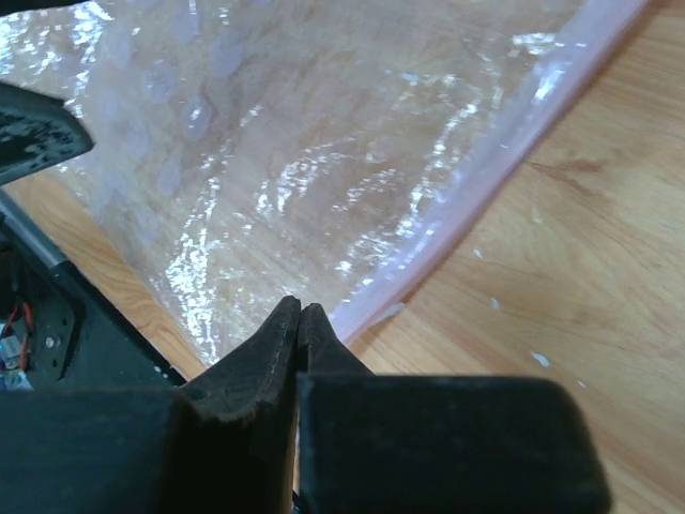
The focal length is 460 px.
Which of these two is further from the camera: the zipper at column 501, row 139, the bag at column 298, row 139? The bag
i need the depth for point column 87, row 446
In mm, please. 31 mm
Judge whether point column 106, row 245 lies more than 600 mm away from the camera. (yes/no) No
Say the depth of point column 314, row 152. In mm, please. 222 mm
